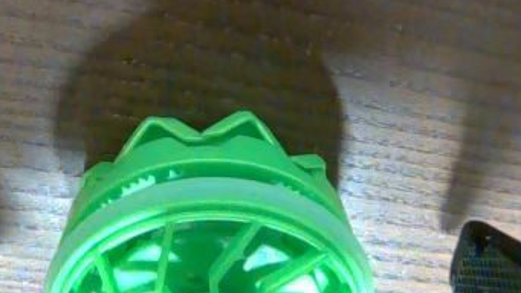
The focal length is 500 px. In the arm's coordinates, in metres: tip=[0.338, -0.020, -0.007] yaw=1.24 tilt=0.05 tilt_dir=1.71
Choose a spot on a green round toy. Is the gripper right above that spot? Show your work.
Green round toy: pixel (211, 257)
Spot straight below the gripper: (204, 229)
Gap right in the picture ≈ 0.000 m
Gap up in the picture ≈ 0.018 m, after correcting for the viewing angle (in raw pixels, the point is below the landing spot)
Picture right, in the arm's axes = (cos(yaw), sin(yaw)) = (cos(1.24), sin(1.24)) = (0.325, 0.946)
Picture up, in the arm's axes = (-sin(yaw), cos(yaw)) = (-0.946, 0.325)
Move = gap right × picture right + gap up × picture up = 0.000 × (0.325, 0.946) + 0.018 × (-0.946, 0.325) = (-0.017, 0.006) m
Goal = tip + move = (0.338, -0.020) + (-0.017, 0.006) = (0.321, -0.014) m
Distance to move = √((-0.017)² + 0.006²) = 0.018 m
Lined up (within 0.02 m)? 0.018 < 0.02, so yes
